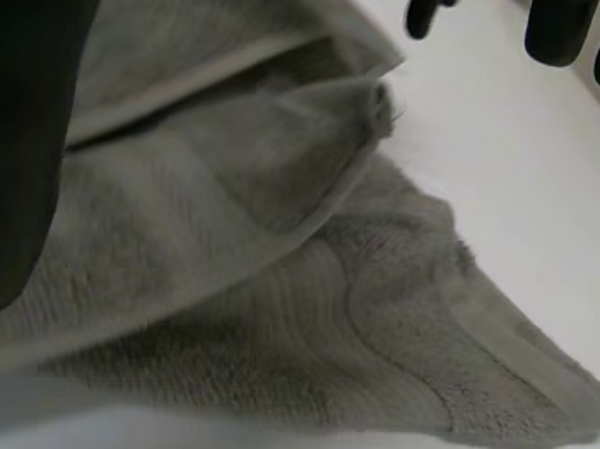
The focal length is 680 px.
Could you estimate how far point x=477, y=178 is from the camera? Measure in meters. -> Its depth is about 0.463 m.
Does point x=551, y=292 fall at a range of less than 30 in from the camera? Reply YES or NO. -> YES
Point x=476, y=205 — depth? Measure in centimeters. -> About 43.5 cm from the camera.
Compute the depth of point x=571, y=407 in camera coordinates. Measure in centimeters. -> Roughly 32.0 cm.
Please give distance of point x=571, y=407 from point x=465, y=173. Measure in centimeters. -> Close to 18.9 cm.
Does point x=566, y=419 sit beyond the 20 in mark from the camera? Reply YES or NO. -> NO
